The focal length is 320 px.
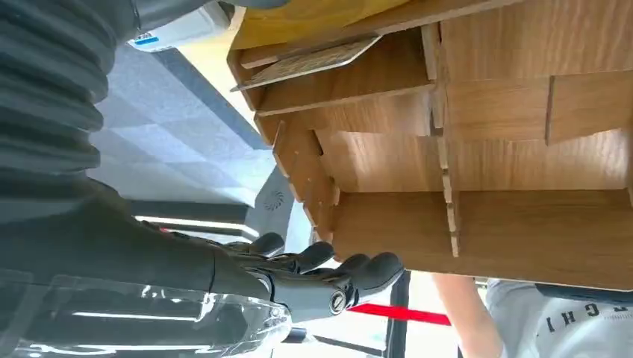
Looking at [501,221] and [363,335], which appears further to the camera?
[363,335]

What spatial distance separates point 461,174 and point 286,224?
113.4 cm

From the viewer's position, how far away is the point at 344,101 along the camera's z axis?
0.17m

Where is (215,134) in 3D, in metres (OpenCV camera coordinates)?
(-0.665, -0.306, 2.113)

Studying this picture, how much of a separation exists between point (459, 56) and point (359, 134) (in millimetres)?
90

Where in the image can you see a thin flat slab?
(313,63)

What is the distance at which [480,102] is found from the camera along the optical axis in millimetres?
175

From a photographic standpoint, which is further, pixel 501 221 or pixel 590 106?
pixel 501 221

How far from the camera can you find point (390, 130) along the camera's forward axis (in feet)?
0.65

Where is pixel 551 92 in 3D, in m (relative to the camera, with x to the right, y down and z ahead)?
(0.116, -0.044, 0.158)

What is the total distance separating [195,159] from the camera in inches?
98.94

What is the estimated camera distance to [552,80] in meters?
0.15

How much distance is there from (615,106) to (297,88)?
16.2 cm

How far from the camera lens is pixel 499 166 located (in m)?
0.21

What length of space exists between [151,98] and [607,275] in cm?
212.1

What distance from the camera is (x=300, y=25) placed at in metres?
0.16

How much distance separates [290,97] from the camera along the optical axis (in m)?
0.18

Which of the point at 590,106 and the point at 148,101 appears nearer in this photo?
the point at 590,106
